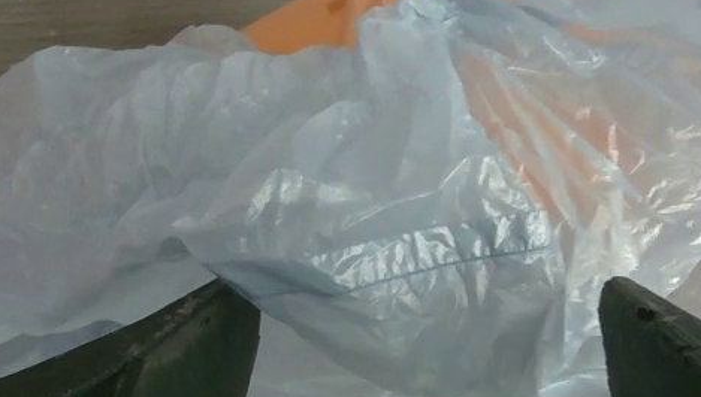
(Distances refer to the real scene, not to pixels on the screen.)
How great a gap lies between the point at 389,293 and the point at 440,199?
0.022 meters

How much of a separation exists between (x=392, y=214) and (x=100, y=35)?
1.227 feet

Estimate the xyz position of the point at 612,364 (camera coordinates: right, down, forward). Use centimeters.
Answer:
(5.5, 3.5, 13.0)

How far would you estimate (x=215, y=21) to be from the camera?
19.79 inches

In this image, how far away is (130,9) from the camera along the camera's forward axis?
0.459 metres

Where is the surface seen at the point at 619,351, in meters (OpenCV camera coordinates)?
(0.055, 0.031, 0.125)

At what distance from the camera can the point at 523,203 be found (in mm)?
134

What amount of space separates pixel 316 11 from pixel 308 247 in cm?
20.9

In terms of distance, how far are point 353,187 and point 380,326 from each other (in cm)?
2.9

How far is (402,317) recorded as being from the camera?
13.2cm

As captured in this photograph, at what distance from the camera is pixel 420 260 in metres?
0.131

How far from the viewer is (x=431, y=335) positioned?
0.136 meters

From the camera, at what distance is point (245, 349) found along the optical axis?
0.462 ft

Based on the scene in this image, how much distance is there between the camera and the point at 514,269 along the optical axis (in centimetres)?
13.6

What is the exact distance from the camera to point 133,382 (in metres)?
0.092

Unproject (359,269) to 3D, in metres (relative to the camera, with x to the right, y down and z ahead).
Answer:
(0.002, 0.014, 0.126)

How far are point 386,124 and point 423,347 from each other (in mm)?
48
